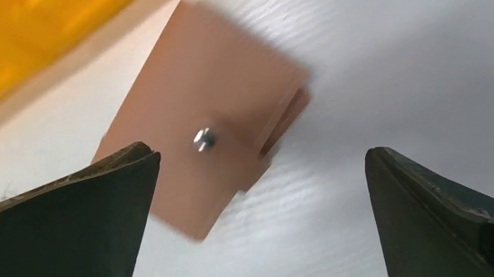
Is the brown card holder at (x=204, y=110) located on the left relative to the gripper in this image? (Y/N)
Y
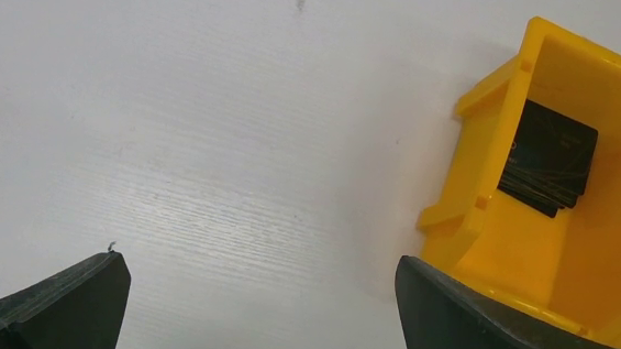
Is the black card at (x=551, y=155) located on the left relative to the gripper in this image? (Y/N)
N
